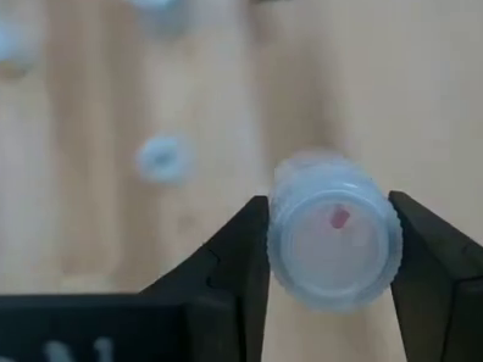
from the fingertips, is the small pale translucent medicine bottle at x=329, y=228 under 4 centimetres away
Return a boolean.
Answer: True
